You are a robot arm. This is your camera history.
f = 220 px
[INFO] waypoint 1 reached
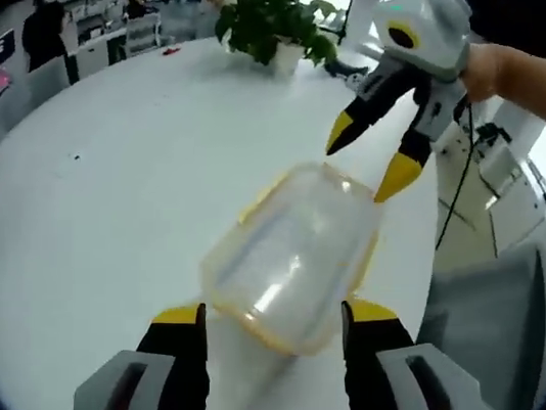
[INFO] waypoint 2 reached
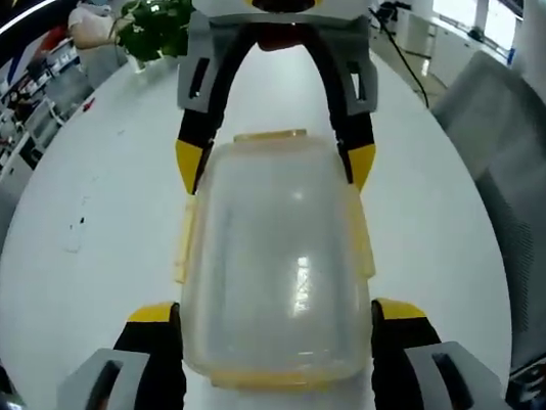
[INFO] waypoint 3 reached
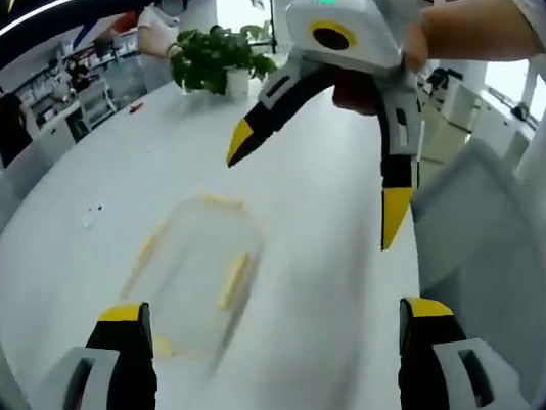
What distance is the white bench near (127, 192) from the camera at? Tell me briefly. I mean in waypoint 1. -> 9.8 inches from the camera.
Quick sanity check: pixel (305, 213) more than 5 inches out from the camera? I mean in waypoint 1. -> Yes.
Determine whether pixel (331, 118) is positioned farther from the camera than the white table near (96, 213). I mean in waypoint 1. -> Yes.
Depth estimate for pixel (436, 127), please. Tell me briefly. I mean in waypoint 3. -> It's 89.2 inches away.
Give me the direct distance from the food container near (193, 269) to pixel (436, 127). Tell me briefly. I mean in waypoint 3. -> About 131.0 inches apart.
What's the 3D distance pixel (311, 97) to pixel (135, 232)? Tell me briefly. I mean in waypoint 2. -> Best guess: 13.0 inches.
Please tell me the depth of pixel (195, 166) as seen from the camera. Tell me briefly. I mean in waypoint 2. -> 5.7 inches or so.
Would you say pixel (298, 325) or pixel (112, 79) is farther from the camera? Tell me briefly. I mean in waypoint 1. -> Pixel (112, 79) is deeper.
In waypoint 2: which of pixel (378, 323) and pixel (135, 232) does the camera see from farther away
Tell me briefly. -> Farther: pixel (135, 232)
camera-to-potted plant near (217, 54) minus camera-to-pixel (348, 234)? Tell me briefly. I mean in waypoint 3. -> Roughly 8.8 inches farther from the camera.
